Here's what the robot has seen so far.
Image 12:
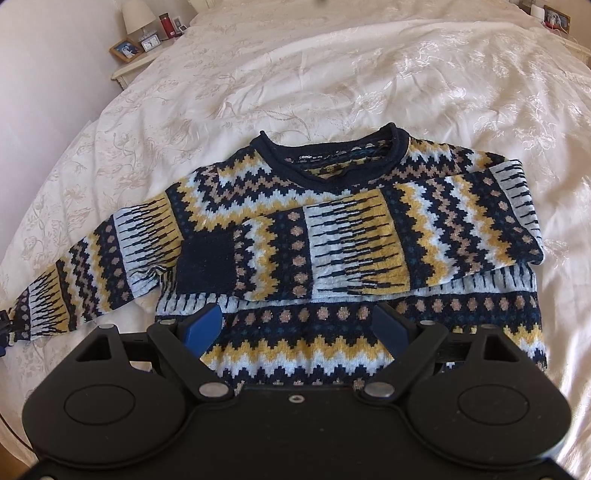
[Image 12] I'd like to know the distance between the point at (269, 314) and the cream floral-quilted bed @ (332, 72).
Roughly 45.7 cm.
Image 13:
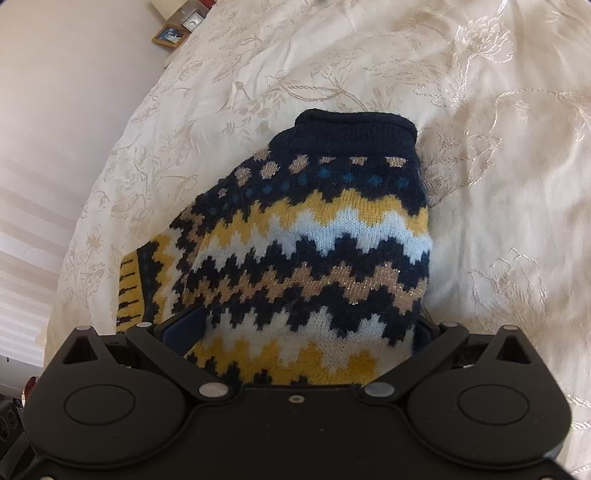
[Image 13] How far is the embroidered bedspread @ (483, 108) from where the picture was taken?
Roughly 12.2 cm.
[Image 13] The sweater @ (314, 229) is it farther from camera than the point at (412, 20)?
No.
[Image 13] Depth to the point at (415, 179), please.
Roughly 11.9 cm.
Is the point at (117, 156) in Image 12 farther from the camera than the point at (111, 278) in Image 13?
Yes.
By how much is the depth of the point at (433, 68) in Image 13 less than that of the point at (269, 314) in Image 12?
10.7 cm.
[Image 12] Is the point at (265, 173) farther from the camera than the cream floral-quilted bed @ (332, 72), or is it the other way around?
The cream floral-quilted bed @ (332, 72).
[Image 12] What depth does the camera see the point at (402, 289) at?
Roughly 23.5 cm.
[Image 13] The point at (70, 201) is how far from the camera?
Roughly 98.2 cm.
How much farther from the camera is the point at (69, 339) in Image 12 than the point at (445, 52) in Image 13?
14.1 cm.
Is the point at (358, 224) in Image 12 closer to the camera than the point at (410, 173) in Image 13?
No.
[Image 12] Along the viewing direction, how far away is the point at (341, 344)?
Roughly 22.3 cm.
